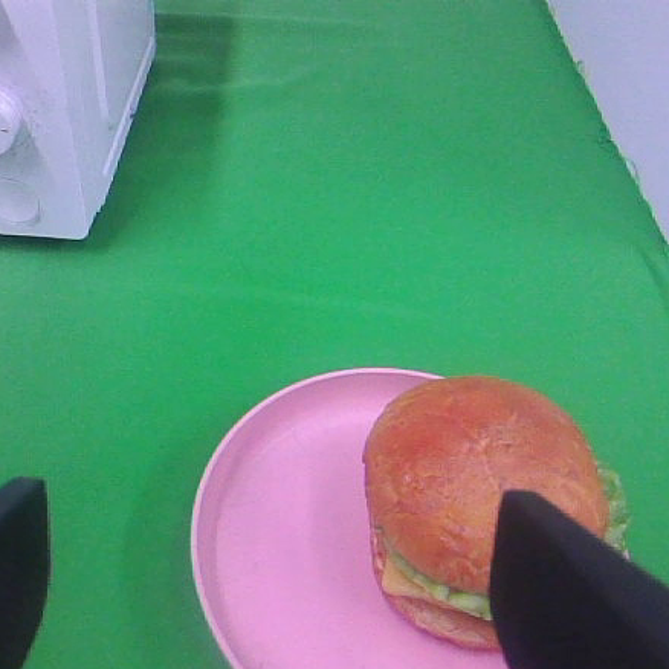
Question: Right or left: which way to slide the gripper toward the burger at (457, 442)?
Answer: right

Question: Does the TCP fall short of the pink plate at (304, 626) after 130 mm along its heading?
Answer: yes

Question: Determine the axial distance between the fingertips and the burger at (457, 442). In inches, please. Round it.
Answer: 7

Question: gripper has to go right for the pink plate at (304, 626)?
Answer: yes

